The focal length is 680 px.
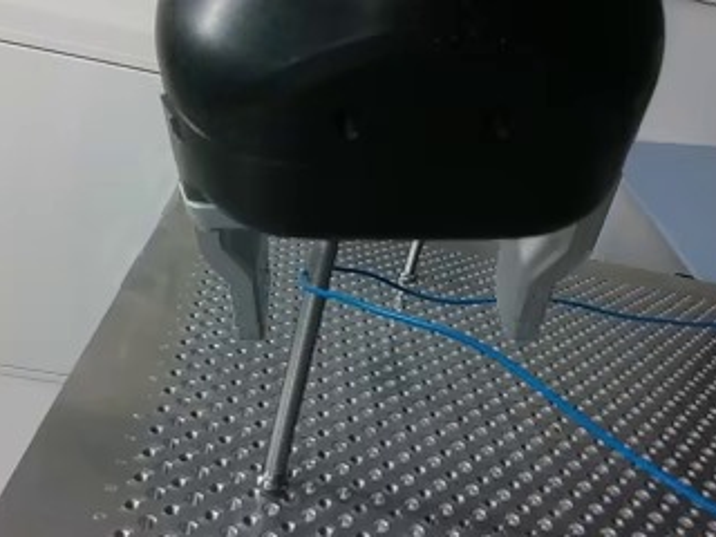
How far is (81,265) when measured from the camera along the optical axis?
52.02 inches

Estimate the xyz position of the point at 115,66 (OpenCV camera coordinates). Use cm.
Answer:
(-41.6, -34.7, 116.7)

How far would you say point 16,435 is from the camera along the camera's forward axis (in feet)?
4.18

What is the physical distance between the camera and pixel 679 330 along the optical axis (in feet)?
2.34

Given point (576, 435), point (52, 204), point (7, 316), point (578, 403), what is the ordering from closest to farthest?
point (576, 435)
point (578, 403)
point (52, 204)
point (7, 316)

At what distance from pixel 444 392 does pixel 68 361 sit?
1139mm

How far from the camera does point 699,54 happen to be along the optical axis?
4.722 feet

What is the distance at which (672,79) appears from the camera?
4.774 ft

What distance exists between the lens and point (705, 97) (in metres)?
1.48

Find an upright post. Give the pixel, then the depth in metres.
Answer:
(298, 379), 0.340 metres

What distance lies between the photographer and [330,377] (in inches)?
19.08

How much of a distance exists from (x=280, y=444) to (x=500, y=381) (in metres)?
0.23

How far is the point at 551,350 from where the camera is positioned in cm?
60.5

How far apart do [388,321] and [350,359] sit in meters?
0.08

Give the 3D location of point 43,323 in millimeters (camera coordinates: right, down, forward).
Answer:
(-644, 112, 1373)

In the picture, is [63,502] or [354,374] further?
[354,374]

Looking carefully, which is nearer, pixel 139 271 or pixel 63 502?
pixel 63 502

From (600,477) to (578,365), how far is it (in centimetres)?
15.1

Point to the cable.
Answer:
(569, 406)
